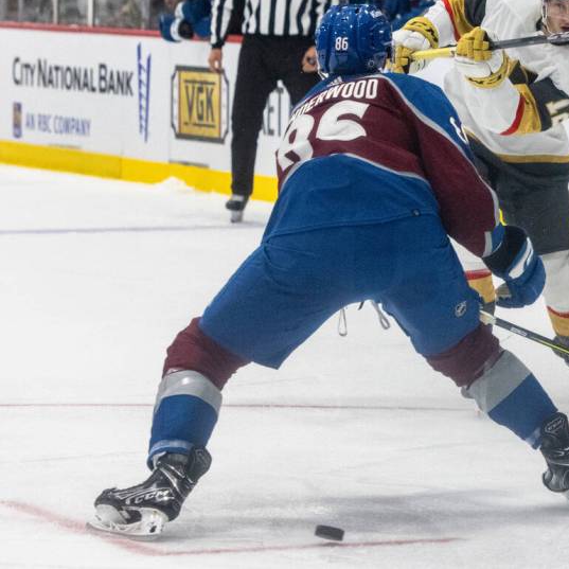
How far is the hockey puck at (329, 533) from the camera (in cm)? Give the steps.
Edges: (314, 529), (344, 536)
True size ≈ 5.6 cm
Size in the image = √((344 - 314)² + (536 - 529)²) = 31 px
Focal length ≈ 3390 px
Distance from the camera = focal length · true size / size in the image = 3390 · 5.6 / 31 = 612.4 cm
